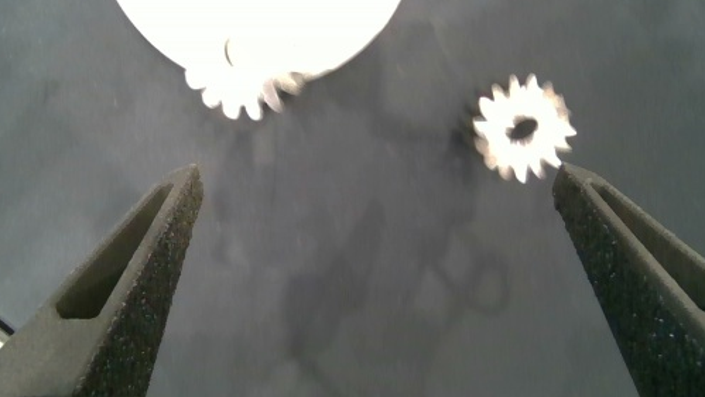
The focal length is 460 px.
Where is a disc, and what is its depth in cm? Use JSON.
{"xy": [358, 9], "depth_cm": 20.4}
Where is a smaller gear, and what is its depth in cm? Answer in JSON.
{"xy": [524, 129], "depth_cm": 20.3}
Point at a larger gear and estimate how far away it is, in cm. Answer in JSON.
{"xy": [247, 79], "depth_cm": 21.5}
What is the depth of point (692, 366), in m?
0.073
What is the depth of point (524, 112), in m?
0.198
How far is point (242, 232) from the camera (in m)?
0.243
